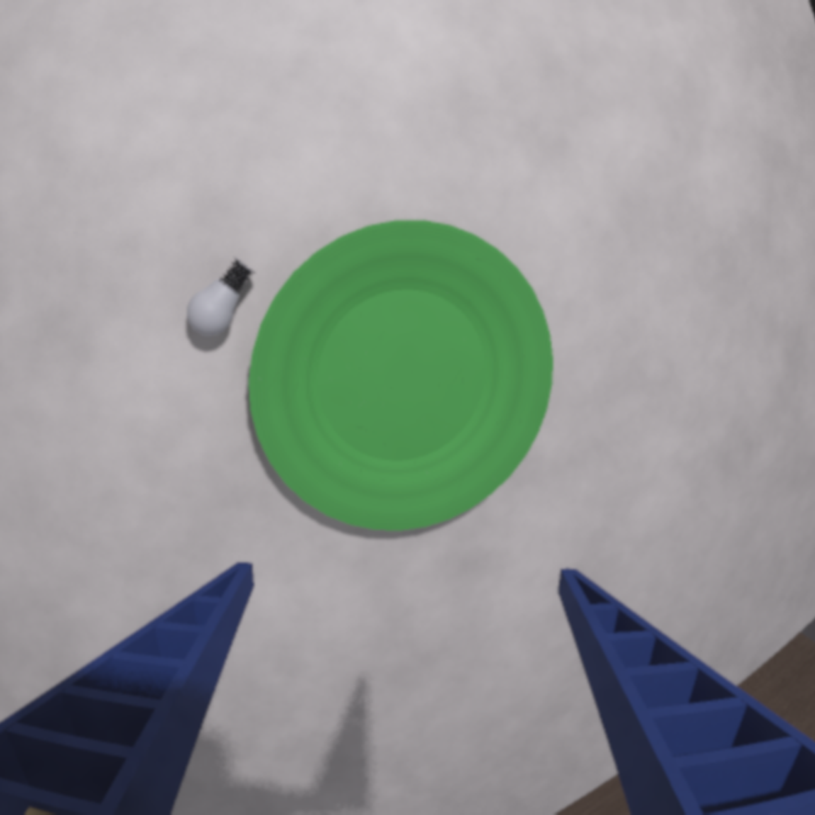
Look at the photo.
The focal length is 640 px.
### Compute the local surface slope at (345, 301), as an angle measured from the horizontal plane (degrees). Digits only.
25

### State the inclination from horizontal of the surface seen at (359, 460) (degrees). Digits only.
24

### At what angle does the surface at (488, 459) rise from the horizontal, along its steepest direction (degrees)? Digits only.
19

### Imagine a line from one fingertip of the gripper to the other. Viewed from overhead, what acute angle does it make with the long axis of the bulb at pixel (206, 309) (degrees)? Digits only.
52

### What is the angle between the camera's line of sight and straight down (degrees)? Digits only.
23

